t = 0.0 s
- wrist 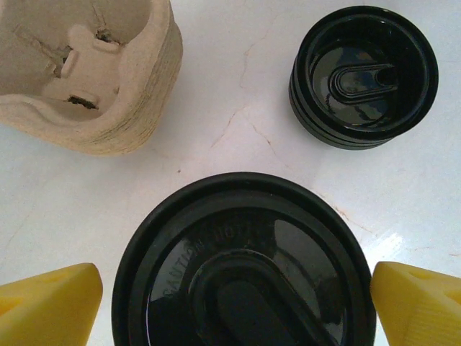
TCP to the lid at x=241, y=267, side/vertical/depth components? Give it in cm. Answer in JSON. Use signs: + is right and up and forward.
{"right_cm": 0.2, "up_cm": 0.7, "forward_cm": -0.2}
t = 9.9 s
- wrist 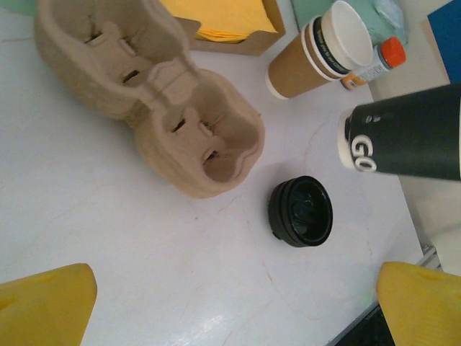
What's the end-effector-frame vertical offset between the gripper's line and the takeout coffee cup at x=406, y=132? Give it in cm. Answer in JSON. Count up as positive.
{"up_cm": 0.5}
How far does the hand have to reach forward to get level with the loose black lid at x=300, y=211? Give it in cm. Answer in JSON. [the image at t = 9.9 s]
{"estimate_cm": 24.5}
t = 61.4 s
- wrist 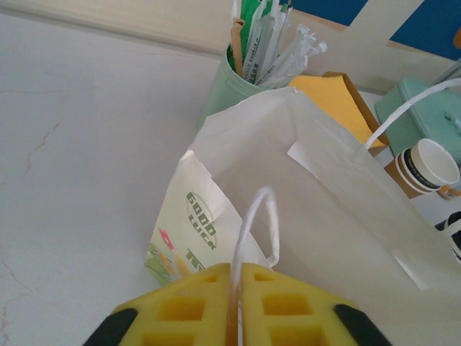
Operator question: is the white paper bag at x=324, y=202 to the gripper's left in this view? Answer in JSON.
{"estimate": false}
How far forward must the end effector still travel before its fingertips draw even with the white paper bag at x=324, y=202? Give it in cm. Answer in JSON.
{"estimate_cm": 14.4}
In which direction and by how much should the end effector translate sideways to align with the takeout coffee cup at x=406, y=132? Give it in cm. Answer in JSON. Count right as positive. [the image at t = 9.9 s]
{"right_cm": 13.4}
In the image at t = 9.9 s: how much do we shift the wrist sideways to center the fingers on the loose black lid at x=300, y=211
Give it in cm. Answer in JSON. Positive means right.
{"right_cm": 8.8}
